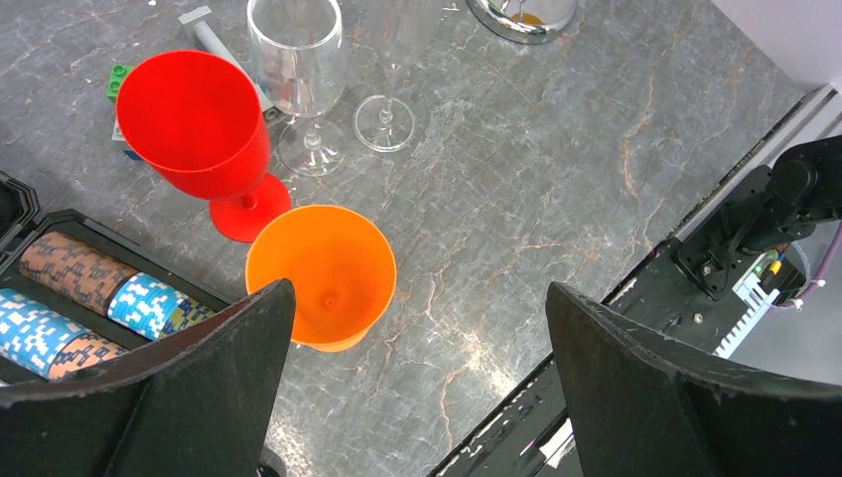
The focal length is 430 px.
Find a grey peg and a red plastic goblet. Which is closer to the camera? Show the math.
Grey peg: pixel (197, 20), depth ~ 42.7 cm
Red plastic goblet: pixel (188, 103), depth ~ 29.7 cm
Comparison: 29.7 < 42.7
Answer: red plastic goblet
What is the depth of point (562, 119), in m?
0.508
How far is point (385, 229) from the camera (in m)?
0.431
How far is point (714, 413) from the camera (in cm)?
6.3
